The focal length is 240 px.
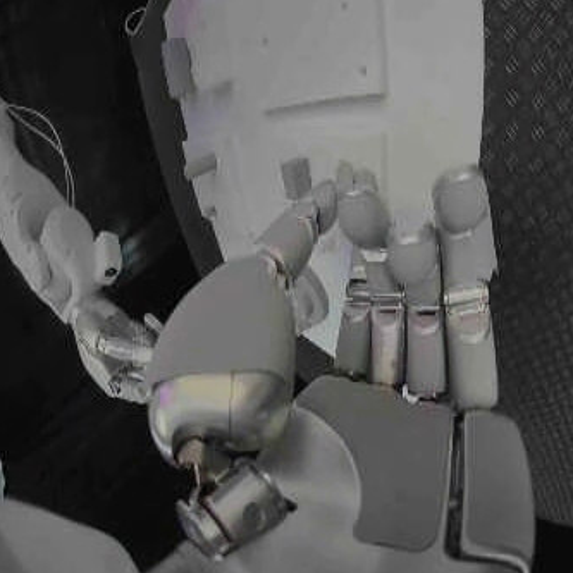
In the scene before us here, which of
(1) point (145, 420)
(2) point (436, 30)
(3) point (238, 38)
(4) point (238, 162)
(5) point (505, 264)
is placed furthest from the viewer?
(1) point (145, 420)

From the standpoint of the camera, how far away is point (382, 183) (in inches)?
4.77

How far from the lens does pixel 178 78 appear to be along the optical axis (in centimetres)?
22.1

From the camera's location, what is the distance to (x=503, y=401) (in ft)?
0.402

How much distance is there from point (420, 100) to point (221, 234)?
363 millimetres

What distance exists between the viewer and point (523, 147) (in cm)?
6.1

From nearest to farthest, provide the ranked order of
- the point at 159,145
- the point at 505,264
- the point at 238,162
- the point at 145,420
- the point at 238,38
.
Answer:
the point at 505,264
the point at 238,38
the point at 238,162
the point at 159,145
the point at 145,420

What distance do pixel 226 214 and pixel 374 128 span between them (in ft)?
0.767

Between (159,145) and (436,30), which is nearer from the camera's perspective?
(436,30)

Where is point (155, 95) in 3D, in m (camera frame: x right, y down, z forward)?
(-0.298, -0.310, 0.402)

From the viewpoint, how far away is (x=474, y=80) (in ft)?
0.207

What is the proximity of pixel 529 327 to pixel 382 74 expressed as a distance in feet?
0.467

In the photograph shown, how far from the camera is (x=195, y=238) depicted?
23.90 inches

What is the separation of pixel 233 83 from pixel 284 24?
8.9 centimetres

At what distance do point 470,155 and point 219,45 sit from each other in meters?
0.212

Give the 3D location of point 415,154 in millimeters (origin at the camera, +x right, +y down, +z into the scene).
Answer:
(67, -55, 103)

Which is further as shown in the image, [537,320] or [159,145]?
[159,145]

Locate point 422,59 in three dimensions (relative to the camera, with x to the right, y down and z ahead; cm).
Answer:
(6.1, -8.4, 7.5)

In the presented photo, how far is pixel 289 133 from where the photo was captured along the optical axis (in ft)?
0.519

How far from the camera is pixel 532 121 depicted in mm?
52

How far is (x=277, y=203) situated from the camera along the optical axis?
216 millimetres

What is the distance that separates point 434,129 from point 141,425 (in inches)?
48.45

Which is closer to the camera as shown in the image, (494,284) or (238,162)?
(494,284)
